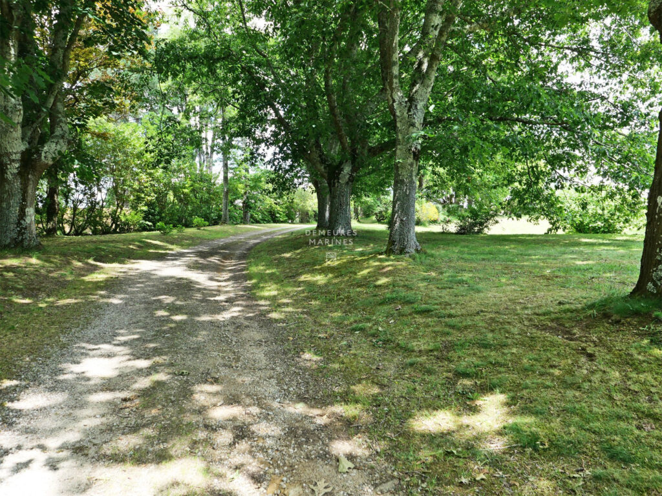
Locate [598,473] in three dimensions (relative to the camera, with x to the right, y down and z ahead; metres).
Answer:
(1.95, 1.65, 2.50)

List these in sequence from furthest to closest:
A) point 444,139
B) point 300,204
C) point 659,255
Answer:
1. point 300,204
2. point 444,139
3. point 659,255

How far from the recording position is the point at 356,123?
1333 cm

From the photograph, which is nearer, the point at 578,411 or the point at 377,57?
the point at 578,411

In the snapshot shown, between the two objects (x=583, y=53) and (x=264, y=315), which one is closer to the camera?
(x=264, y=315)

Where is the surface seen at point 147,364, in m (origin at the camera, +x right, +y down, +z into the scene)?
(-2.44, 1.55, 4.53)

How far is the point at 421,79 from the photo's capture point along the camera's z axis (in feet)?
30.5

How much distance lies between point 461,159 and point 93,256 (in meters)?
12.7

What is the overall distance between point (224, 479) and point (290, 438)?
701 millimetres

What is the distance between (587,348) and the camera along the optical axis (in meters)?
3.93

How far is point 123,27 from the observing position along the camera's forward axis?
31.9 ft

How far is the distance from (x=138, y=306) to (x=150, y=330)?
5.08 ft

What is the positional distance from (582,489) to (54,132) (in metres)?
14.4

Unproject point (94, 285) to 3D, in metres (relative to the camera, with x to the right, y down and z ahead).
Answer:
(-5.75, 0.92, 8.28)

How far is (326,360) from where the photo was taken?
16.0 feet

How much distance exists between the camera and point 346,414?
3650 mm

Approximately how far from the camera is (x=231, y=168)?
3123 centimetres

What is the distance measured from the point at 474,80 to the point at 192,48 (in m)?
9.94

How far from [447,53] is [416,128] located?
4273 mm

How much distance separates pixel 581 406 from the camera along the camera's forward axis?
316cm

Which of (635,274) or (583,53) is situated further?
(583,53)

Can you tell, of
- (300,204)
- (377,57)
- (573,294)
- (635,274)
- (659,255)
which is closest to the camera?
(659,255)

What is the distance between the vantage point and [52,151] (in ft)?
34.5
